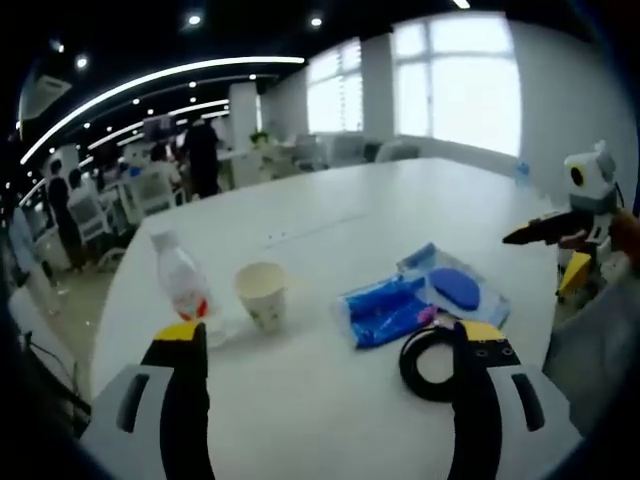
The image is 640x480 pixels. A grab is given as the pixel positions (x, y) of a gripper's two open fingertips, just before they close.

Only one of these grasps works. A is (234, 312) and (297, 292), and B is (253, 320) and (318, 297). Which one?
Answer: A

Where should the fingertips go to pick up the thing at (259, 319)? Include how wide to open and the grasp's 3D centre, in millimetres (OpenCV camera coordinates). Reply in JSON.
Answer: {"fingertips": [[233, 305], [295, 287]], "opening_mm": 89, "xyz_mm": [-86, 83, 268]}

